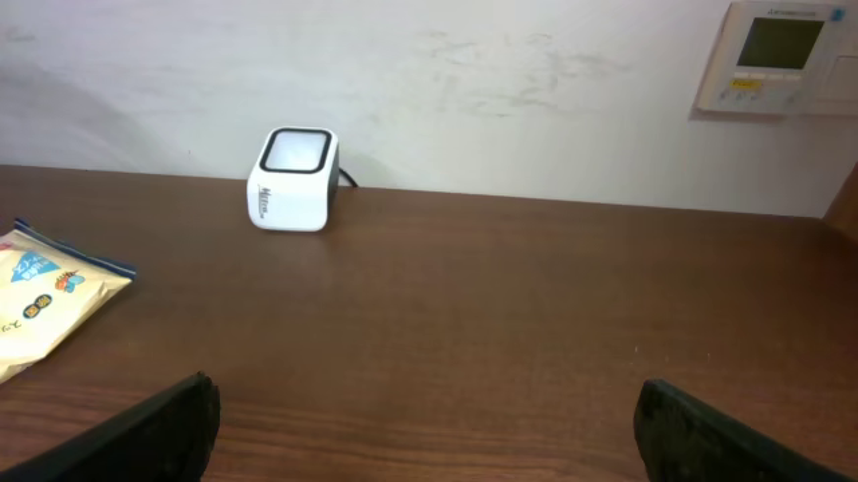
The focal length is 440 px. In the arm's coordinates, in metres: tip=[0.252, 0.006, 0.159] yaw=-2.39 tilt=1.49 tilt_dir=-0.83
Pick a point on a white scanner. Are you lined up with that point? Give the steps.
White scanner: pixel (292, 180)
Where the gripper would land if lowered vertically: below the image
Error right in the image ≈ -0.142 m
Error up in the image ≈ 0.385 m
Image right, in the arm's axes = (cos(yaw), sin(yaw)) = (cos(-2.39), sin(-2.39)) = (-0.731, -0.683)
Image up, in the arm's axes = (-sin(yaw), cos(yaw)) = (0.683, -0.731)
Move = error right × image right + error up × image up = -0.142 × (-0.731, -0.683) + 0.385 × (0.683, -0.731) = (0.367, -0.184) m
Target = tip + move = (0.252, 0.006) + (0.367, -0.184) = (0.619, -0.178) m
Distance to move = √(0.367² + (-0.184)²) = 0.411 m
Lined up (within 0.02 m)? 0.411 ≥ 0.02, so no
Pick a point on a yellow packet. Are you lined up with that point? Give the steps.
Yellow packet: pixel (58, 281)
Where the gripper would land if lowered vertically: below the image
Error right in the image ≈ -0.282 m
Error up in the image ≈ 0.211 m
Image right, in the arm's axes = (cos(yaw), sin(yaw)) = (cos(-2.39), sin(-2.39)) = (-0.731, -0.683)
Image up, in the arm's axes = (-sin(yaw), cos(yaw)) = (0.683, -0.731)
Move = error right × image right + error up × image up = -0.282 × (-0.731, -0.683) + 0.211 × (0.683, -0.731) = (0.350, 0.038) m
Target = tip + move = (0.252, 0.006) + (0.350, 0.038) = (0.602, 0.044) m
Distance to move = √(0.350² + 0.038²) = 0.352 m
Lined up (within 0.02 m)? 0.352 ≥ 0.02, so no
